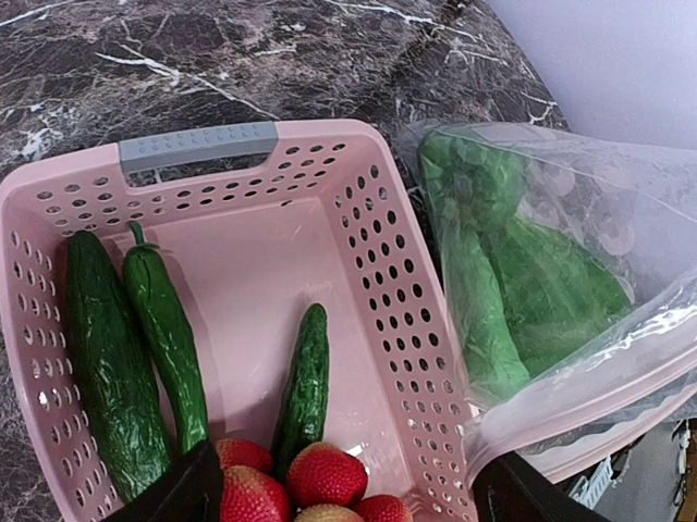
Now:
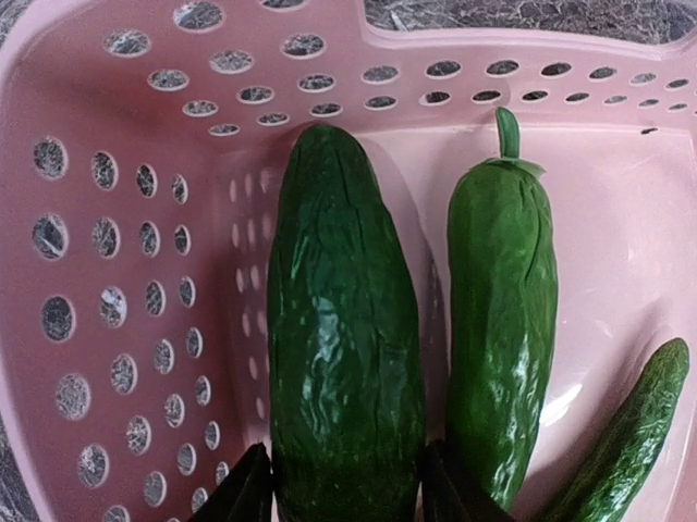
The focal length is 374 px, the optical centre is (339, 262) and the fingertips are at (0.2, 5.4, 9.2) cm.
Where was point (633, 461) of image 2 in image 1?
[306, 368]
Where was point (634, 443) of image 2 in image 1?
[302, 359]
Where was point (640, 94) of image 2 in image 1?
[262, 188]
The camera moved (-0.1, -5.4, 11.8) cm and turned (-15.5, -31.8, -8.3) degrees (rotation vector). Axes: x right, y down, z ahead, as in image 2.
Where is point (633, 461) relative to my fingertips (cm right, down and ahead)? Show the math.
In image 1: (306, 368)
Lens distortion: too large to triangulate
Depth by eye: about 8.1 cm
Right of the camera: about 9.4 cm
Down from the camera: about 6.4 cm
From the fingertips = (right, down, depth) - fingertips = (9.4, 6.4, 8.1) - (0.2, 5.4, 9.2) = (9.2, 1.0, -1.1) cm
Between the fingers? no
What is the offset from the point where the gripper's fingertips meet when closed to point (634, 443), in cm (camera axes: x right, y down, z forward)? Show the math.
In image 1: (302, 359)
Lens distortion: too large to triangulate
Depth by eye: about 8.3 cm
Right of the camera: about 9.4 cm
Down from the camera: about 5.8 cm
From the fingertips = (right, down, depth) - fingertips = (9.4, 5.8, 8.3) - (0.2, 5.4, 9.2) = (9.2, 0.4, -0.9) cm
Between the fingers? no
